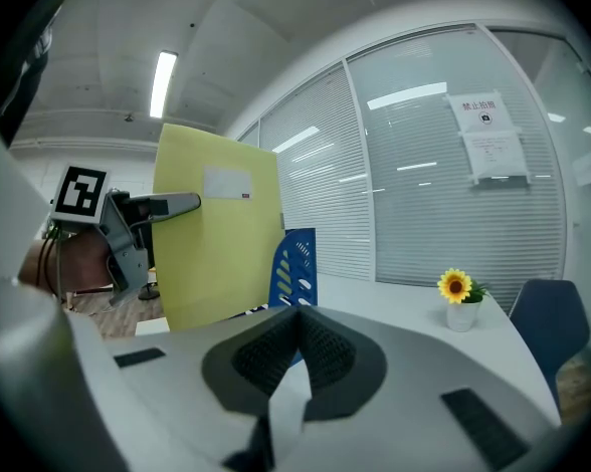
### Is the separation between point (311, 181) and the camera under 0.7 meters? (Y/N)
N

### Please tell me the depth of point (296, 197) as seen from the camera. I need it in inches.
About 46.0 inches.

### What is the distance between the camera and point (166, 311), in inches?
6.4 inches, roughly.

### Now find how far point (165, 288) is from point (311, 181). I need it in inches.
I get 41.5 inches.

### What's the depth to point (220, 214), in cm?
Point (220, 214) sits about 22.6 centimeters away.

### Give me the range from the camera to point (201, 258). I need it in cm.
Approximately 20.3 centimeters.

